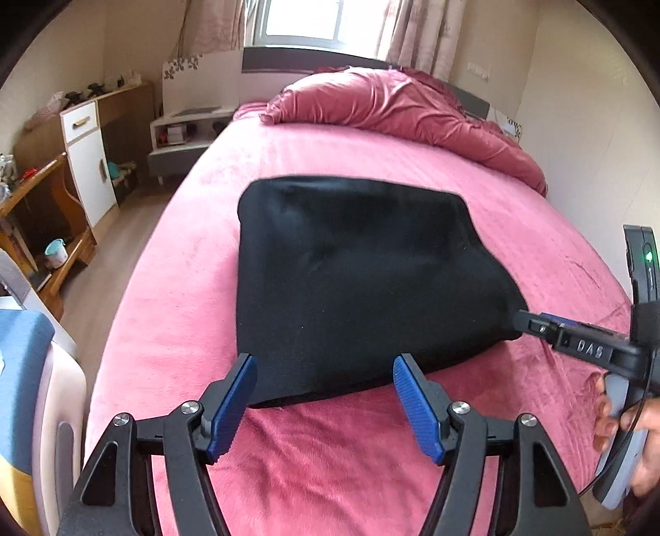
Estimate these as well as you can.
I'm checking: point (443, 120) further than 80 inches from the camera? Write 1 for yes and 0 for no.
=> 0
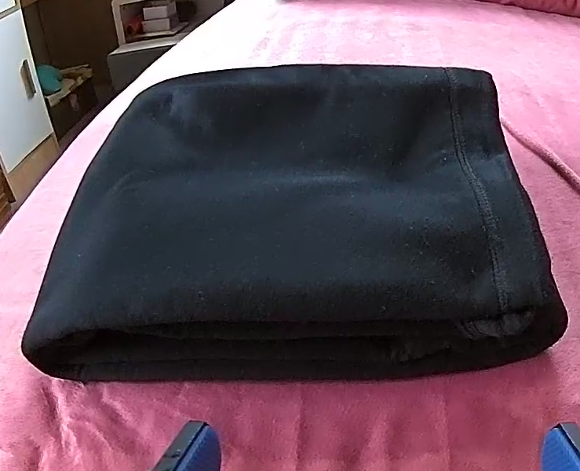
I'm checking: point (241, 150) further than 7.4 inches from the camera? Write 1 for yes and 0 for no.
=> 1
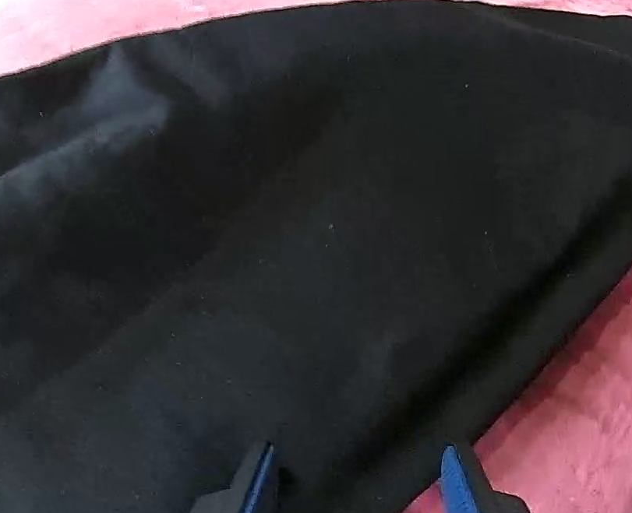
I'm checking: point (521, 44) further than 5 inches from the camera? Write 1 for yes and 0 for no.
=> 1
